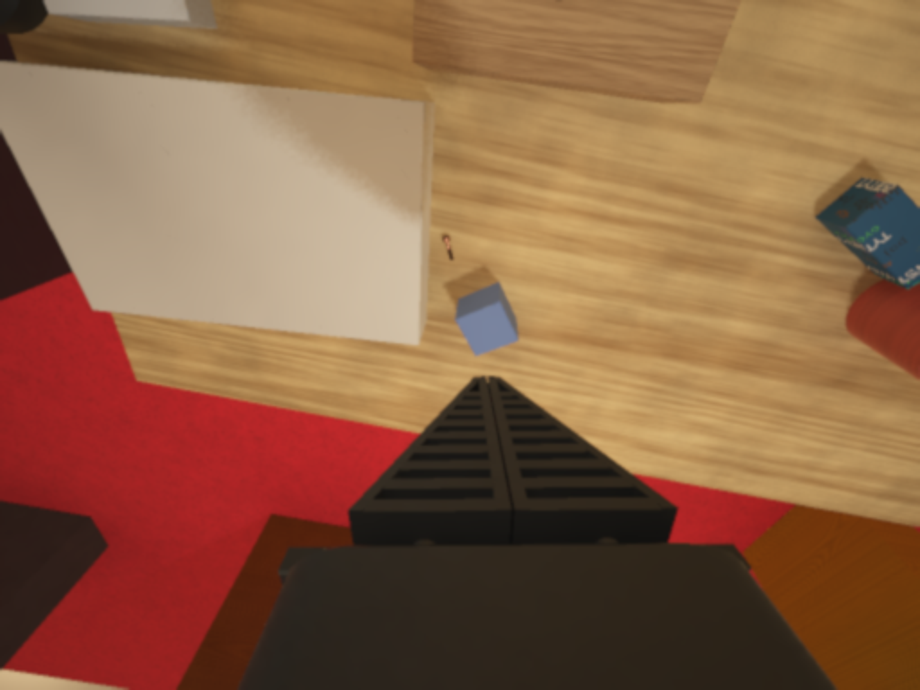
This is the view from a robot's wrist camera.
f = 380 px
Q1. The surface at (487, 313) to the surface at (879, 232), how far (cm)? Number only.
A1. 23

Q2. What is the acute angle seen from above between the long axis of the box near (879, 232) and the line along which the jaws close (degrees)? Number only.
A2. 34

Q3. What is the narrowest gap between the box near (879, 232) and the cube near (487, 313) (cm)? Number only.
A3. 20

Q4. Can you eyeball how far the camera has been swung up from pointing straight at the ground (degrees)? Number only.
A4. 33

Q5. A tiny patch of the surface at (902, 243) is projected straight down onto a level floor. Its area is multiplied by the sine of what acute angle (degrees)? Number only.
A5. 90

